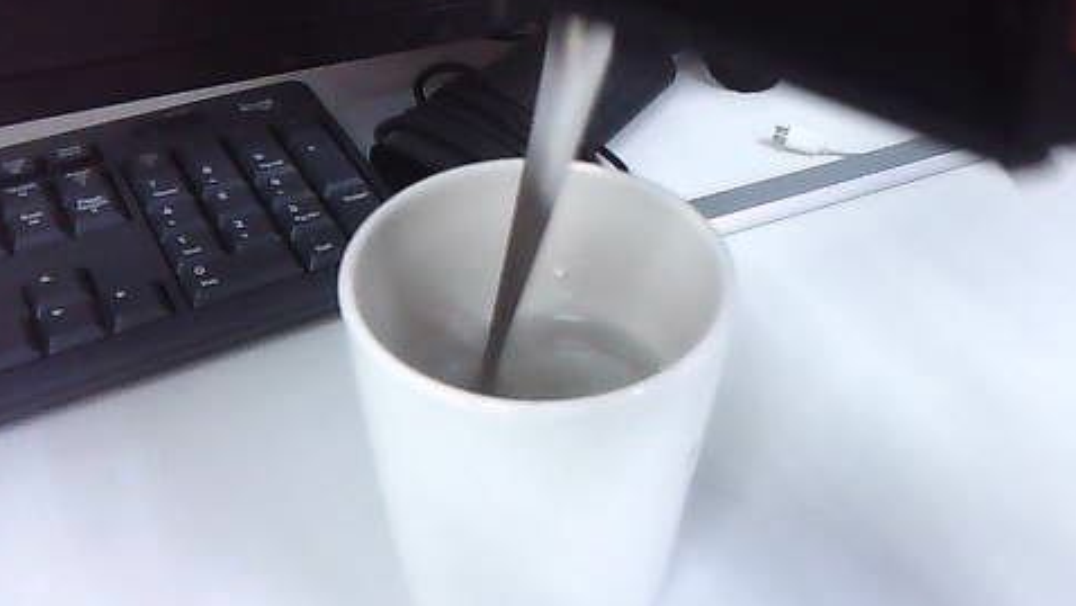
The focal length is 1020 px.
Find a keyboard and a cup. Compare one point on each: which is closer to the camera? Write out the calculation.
Keyboard: pixel (147, 237), depth ≈ 34.4 cm
Cup: pixel (536, 417), depth ≈ 18.3 cm
Depths: 18.3 < 34.4
Answer: cup
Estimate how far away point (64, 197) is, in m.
0.35
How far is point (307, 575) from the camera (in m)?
0.29
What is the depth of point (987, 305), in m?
0.41
